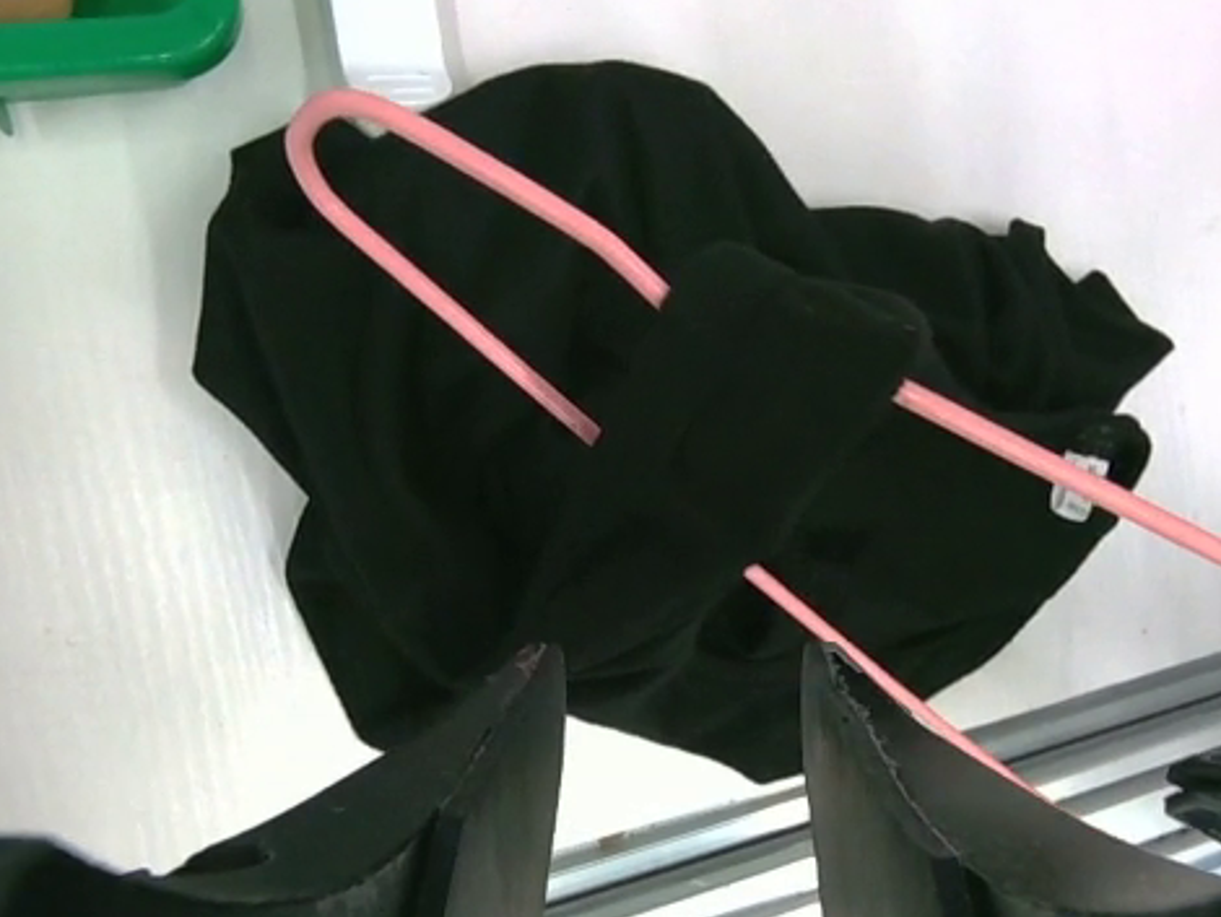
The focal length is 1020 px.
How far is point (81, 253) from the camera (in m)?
0.275
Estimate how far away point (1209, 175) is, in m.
0.396
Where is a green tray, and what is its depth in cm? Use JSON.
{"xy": [154, 19], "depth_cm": 22.5}
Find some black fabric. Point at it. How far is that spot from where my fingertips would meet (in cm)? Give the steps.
Where the fingertips would meet: pixel (679, 670), depth ≈ 14.9 cm
Black fabric: pixel (466, 536), depth ≈ 28.1 cm
Forward = object depth - fingertip depth = 28.1 - 14.9 = 13.2 cm
Right of the fingertips ≈ -5.8 cm
Down from the fingertips ≈ -2.0 cm
Straight-line distance = √(forward² + right² + down²) = √(13.2² + (-5.8)² + (-2.0)²) = 14.6 cm
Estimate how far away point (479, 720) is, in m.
0.110
